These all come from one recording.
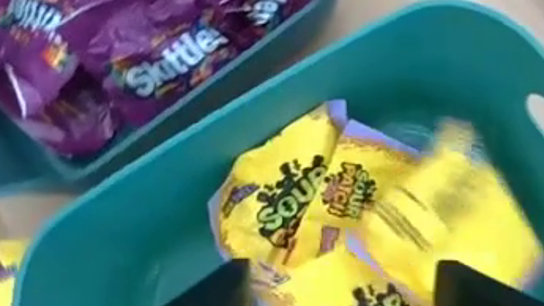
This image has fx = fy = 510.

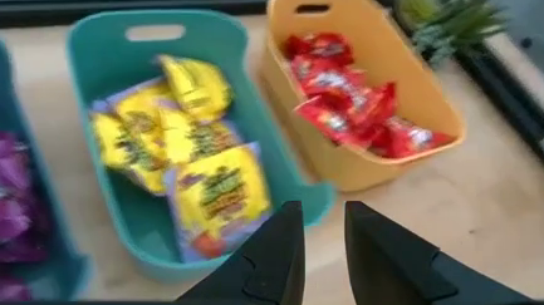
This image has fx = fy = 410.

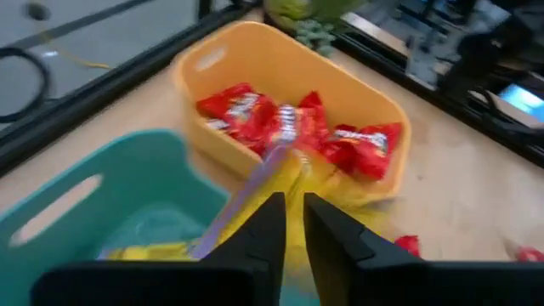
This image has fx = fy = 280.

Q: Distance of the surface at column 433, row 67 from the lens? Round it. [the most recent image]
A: 19 in
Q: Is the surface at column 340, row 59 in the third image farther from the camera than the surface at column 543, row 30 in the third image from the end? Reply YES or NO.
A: YES
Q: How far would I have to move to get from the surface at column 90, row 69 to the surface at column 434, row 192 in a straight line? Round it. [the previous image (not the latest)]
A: 14 in
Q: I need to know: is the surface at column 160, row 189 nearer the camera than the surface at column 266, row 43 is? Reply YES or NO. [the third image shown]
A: YES
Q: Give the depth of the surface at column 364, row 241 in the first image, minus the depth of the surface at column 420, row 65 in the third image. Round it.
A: -11 in
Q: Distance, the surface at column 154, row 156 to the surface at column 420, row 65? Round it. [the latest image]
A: 19 in
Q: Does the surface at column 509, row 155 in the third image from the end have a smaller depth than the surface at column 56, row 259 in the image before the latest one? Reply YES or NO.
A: YES
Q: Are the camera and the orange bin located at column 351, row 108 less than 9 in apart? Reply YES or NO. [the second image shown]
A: NO
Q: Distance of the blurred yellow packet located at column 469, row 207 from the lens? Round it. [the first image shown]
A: 8 in
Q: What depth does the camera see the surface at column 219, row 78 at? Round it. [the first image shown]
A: 8 in
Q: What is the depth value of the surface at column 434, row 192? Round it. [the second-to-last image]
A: 17 in
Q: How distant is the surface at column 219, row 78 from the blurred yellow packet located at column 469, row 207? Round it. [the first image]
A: 4 in
